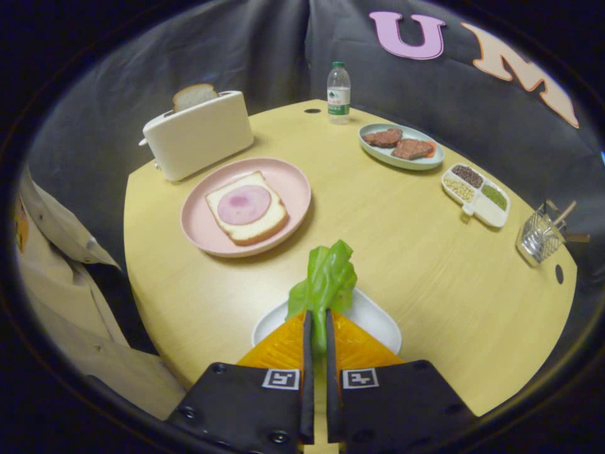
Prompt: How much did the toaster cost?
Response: The photo can't tell that.

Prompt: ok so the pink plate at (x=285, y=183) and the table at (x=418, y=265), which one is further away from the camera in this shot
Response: Probably the pink plate.

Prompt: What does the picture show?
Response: A gripper holding a green leaf above a table set with food, a toaster and a bottle.

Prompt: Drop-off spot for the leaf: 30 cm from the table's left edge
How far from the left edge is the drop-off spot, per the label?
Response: 30 cm

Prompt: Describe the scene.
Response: A gripper holds a green leaf over a white plate at the near edge of a light wooden table. On the table are a pink plate with bread and a round pink slice, a white toaster with bread in it, a clear bottle, a plate of brown meat-like pieces, a divided dish and a small metal basket. Dark cloth hangs behind, with large colored letters on it.

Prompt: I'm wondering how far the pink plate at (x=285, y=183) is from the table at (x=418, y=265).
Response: roughly 25.2 centimeters

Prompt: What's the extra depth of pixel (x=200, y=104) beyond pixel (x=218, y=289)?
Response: Just about 4.7 centimeters.

